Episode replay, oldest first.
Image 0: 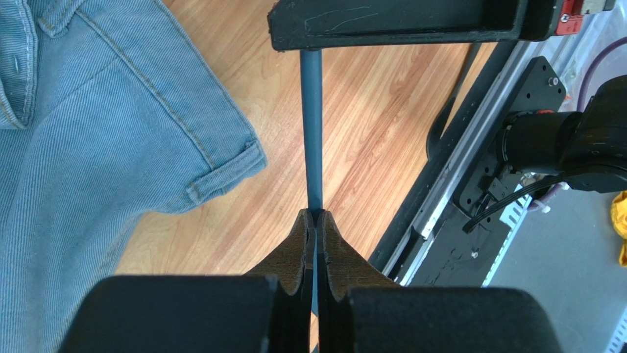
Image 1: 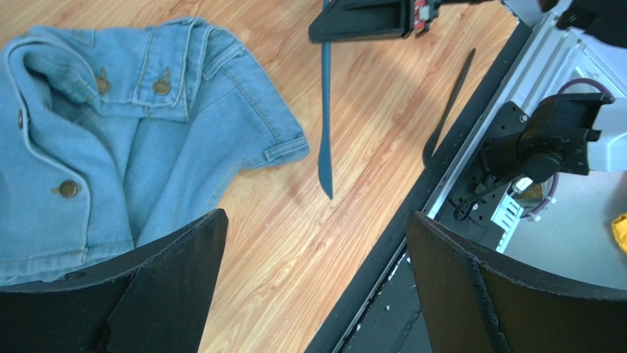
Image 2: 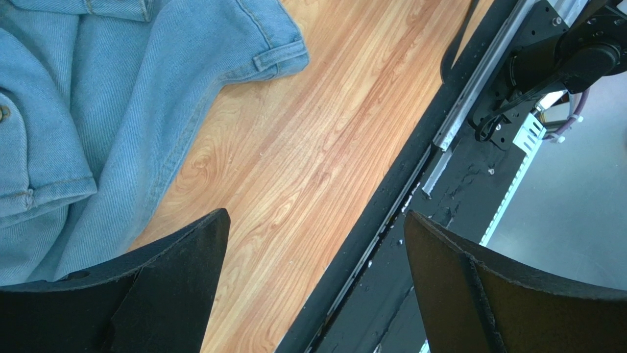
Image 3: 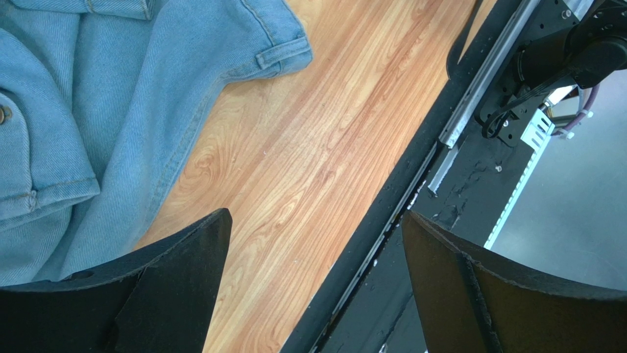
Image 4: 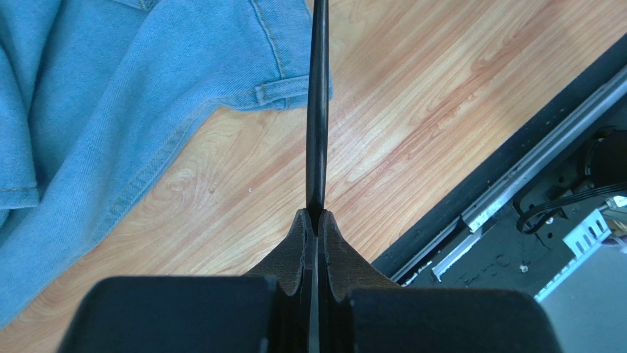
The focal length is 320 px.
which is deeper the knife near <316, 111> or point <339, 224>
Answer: point <339, 224>
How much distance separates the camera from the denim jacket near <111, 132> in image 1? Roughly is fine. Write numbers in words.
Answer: three hundred twenty-two millimetres
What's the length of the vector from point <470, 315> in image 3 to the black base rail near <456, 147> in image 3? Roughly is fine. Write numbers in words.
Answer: three hundred twenty-six millimetres
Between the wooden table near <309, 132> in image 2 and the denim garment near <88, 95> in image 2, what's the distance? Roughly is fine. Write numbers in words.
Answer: one hundred ninety millimetres
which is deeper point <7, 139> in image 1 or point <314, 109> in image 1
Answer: point <314, 109> in image 1
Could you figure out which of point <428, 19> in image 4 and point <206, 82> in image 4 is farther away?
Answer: point <428, 19> in image 4
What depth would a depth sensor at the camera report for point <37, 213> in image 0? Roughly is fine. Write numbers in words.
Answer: one hundred sixty-nine millimetres
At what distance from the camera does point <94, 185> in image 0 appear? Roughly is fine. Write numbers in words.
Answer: one hundred eighty-eight millimetres
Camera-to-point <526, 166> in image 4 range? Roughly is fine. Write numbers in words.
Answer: three hundred thirteen millimetres
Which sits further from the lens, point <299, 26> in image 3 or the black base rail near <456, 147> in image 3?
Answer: the black base rail near <456, 147> in image 3
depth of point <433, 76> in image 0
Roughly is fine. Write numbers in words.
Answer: three hundred ten millimetres
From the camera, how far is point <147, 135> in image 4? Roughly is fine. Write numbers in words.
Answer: two hundred nineteen millimetres
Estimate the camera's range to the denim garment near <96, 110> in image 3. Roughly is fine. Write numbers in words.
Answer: two hundred forty-eight millimetres
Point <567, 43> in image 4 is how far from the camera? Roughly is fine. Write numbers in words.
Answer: two hundred ninety-six millimetres
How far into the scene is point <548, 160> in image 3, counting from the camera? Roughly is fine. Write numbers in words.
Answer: four hundred sixteen millimetres
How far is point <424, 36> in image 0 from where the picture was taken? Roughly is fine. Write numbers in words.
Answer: one hundred two millimetres
